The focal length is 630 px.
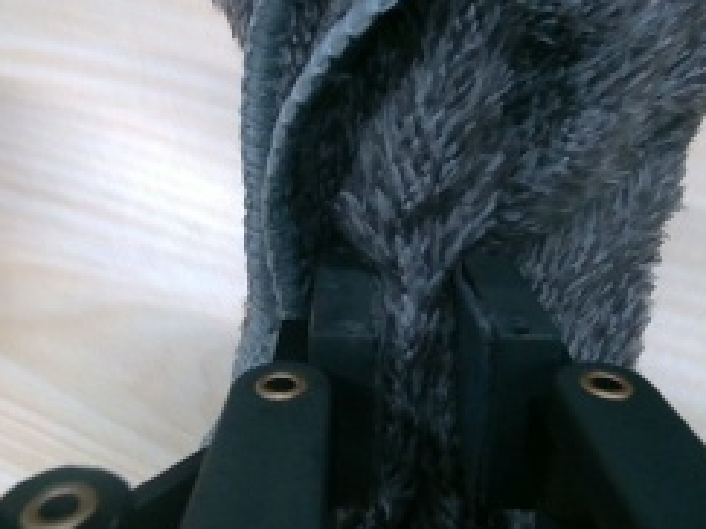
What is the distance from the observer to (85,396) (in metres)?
0.193

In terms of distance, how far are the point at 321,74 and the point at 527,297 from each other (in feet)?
0.131

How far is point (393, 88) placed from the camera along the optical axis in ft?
0.286

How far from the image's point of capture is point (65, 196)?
0.736ft

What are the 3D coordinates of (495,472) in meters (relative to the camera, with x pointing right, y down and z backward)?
(0.018, 0.026, -0.079)

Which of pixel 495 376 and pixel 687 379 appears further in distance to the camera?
pixel 687 379

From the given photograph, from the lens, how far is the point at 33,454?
184mm

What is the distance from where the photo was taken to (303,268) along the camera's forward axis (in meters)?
0.096

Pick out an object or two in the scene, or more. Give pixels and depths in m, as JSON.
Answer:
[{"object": "grey fleece cloth", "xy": [509, 114], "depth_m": 0.093}]

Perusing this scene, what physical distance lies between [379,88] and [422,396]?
1.76 inches

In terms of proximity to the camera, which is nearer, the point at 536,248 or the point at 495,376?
the point at 495,376

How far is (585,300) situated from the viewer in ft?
0.373

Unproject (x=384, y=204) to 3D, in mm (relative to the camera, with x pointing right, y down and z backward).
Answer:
(5, -9, -90)

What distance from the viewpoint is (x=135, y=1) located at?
270 millimetres

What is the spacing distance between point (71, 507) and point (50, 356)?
15.4 cm

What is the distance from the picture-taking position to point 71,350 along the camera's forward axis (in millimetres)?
199

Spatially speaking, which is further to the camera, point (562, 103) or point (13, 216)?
point (13, 216)

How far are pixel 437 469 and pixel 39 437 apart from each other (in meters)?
0.142
